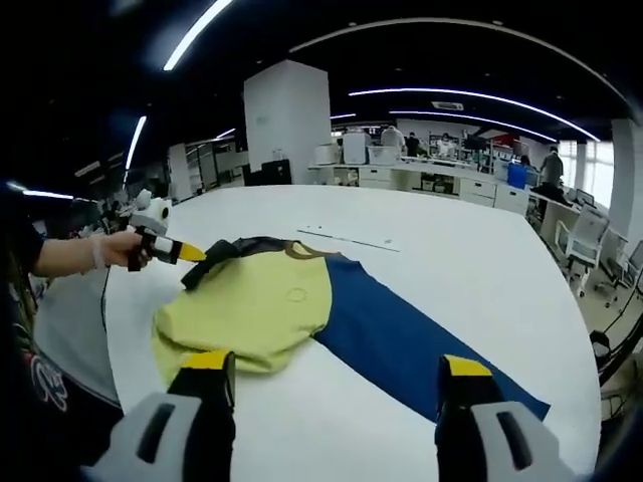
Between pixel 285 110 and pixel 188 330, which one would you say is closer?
pixel 188 330

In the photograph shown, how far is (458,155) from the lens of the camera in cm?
443.1

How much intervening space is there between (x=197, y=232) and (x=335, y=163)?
2.236 m

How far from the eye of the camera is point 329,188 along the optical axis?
43.19 inches

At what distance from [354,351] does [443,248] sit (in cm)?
33.3

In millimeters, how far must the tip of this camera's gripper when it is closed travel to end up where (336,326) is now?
136

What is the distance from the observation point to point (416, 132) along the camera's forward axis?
5167 millimetres

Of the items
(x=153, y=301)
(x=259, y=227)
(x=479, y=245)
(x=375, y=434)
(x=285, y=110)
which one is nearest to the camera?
(x=375, y=434)

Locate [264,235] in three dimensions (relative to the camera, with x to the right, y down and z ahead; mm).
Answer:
(-190, -62, 567)

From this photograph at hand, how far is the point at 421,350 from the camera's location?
0.703 feet

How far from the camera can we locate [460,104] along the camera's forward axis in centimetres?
382.7

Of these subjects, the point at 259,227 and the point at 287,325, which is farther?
the point at 259,227

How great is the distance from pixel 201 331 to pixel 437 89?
17.477 ft

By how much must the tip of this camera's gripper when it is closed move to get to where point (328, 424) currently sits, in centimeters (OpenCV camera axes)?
(-1.6, 9.9, 2.4)

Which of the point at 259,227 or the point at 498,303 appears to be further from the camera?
the point at 259,227

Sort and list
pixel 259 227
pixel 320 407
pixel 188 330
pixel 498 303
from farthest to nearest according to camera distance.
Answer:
pixel 259 227, pixel 498 303, pixel 188 330, pixel 320 407

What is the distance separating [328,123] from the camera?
3.010m

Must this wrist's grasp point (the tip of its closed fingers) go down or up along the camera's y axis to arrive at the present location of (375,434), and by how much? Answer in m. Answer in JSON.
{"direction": "down", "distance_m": 0.103}

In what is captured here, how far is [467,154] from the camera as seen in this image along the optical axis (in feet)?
13.885

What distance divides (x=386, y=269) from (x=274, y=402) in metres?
0.285

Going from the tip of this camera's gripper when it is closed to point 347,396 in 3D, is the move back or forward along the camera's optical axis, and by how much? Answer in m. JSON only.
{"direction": "forward", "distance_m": 0.051}

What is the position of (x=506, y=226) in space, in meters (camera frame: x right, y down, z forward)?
(0.597, -0.108, 0.544)

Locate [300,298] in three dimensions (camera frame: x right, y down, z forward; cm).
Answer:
(-4.8, 6.2, 31.3)

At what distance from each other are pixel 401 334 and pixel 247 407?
19.5 centimetres

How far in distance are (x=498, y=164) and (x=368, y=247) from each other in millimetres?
2627

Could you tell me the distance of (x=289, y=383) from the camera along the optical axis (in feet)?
0.639

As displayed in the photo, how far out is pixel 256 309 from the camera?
0.948 feet
